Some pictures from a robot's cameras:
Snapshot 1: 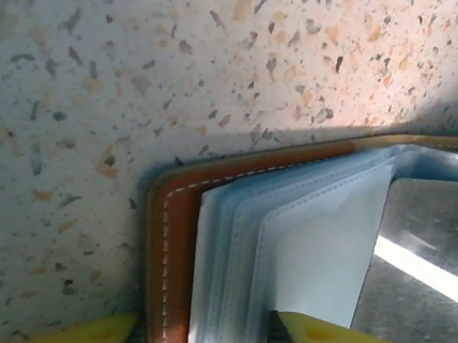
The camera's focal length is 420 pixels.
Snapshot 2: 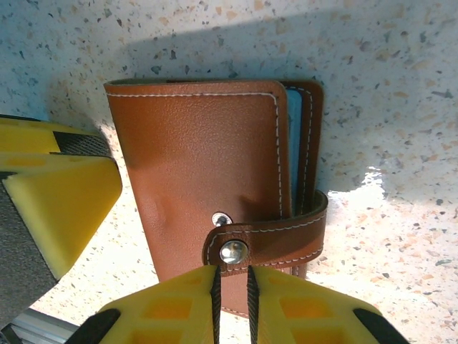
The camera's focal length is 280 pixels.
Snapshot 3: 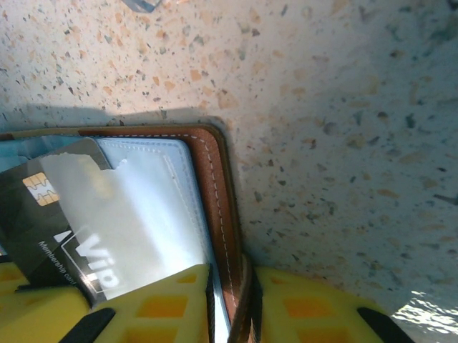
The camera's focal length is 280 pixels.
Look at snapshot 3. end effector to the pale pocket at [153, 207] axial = 9 mm
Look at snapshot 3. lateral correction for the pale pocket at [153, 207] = left
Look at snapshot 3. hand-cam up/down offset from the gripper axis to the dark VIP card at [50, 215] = up by 13 mm
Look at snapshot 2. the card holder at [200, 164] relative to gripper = left by 12 mm / up by 32 mm / forward by 21 mm
